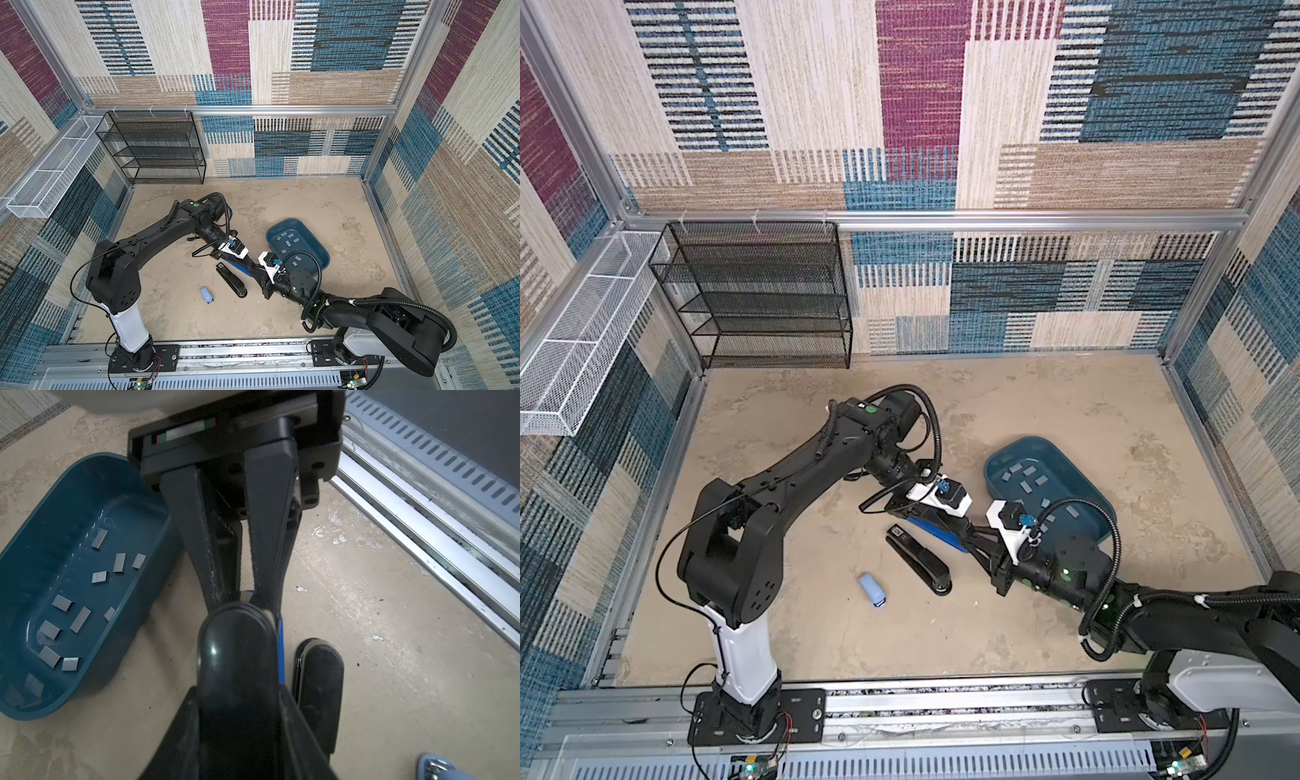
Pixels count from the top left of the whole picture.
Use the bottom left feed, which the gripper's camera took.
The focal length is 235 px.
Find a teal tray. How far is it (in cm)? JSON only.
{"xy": [23, 578], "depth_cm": 27.1}
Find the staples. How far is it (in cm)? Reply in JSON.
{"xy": [80, 619], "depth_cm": 27.3}
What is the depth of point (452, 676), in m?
0.20
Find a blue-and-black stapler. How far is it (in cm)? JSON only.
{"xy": [234, 651], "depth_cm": 7.6}
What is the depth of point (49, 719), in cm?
24.7
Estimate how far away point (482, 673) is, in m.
0.20
